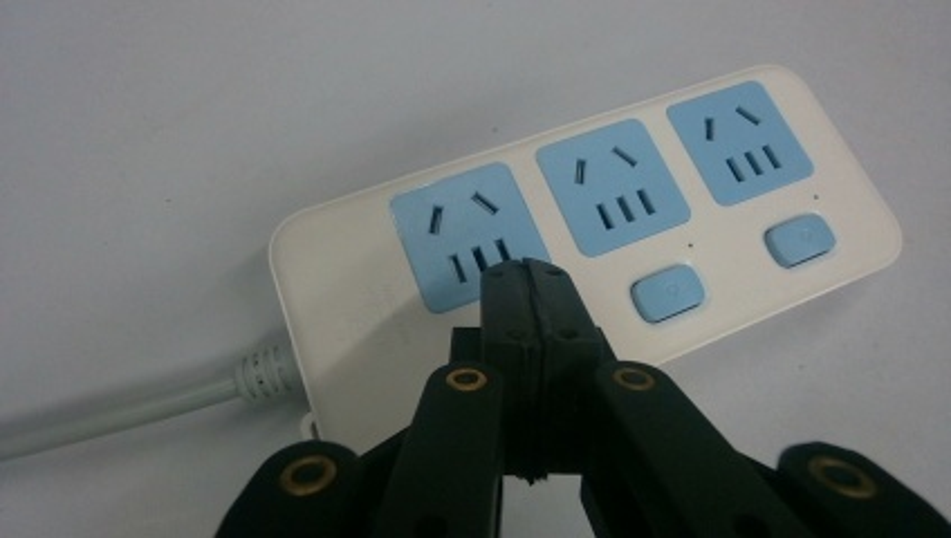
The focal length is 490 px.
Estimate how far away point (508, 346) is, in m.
0.08
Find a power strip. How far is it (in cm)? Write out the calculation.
Pixel: (694, 198)
Edge pixels: (293, 345), (860, 166)
Span in pixels = sqrt((860 - 293)^2 + (345 - 166)^2) = 595 px
Physical span: about 16.7 cm
Distance = focal length * physical span / span in pixels = 490 * 16.7 / 595 = 13.8 cm
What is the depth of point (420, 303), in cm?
12.1
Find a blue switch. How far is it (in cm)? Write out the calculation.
Pixel: (801, 240)
Edge pixels: (792, 221), (807, 258)
Span in pixels = sqrt((807 - 792)^2 + (258 - 221)^2) = 40 px
Physical span: about 1.1 cm
Distance = focal length * physical span / span in pixels = 490 * 1.1 / 40 = 13.5 cm
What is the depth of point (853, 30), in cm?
19.4
